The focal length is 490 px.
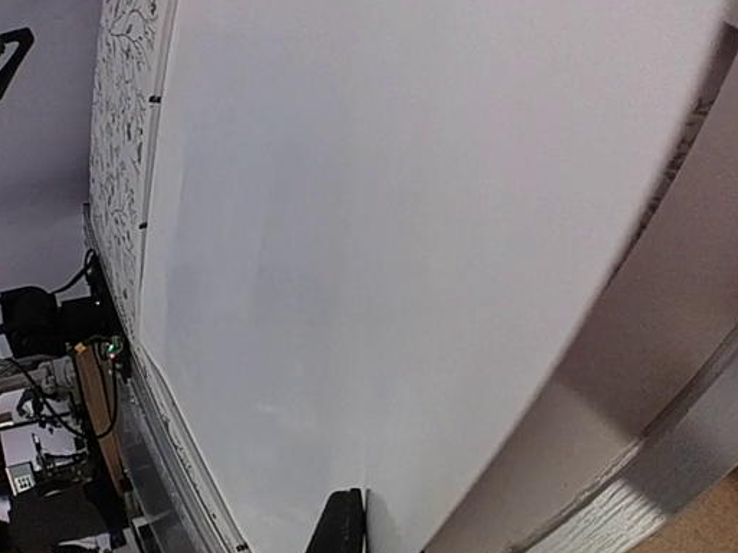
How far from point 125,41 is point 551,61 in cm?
43.1

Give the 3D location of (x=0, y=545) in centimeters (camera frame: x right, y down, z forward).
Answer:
(-249.4, 187.5, 234.8)

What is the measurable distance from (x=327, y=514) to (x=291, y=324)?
121 millimetres

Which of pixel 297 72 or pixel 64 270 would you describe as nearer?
pixel 297 72

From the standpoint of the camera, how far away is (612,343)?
100mm

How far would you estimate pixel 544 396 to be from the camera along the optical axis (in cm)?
11.6

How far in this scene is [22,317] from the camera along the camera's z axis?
49.9cm

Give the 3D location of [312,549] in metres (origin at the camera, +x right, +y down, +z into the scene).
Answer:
(-0.009, 0.044, 0.071)

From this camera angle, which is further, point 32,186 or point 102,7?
point 32,186

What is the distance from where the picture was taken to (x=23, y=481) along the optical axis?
2771 mm

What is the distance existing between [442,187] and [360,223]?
37 millimetres

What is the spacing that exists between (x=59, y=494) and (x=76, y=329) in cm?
284.3

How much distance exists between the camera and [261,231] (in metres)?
0.21

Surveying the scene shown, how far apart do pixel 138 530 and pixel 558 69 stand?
1079 millimetres

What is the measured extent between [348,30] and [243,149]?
8.9cm

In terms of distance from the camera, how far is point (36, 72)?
525 millimetres

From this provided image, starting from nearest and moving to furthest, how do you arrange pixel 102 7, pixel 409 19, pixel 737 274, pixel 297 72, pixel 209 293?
1. pixel 737 274
2. pixel 409 19
3. pixel 297 72
4. pixel 209 293
5. pixel 102 7

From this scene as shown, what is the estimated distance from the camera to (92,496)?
8.371 feet

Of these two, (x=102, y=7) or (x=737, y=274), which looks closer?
(x=737, y=274)

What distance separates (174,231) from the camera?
311 mm

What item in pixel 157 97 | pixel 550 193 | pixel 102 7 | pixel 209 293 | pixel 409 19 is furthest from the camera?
pixel 102 7

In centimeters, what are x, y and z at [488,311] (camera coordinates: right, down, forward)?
(2.9, 0.9, 11.5)

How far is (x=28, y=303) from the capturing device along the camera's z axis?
0.52 metres
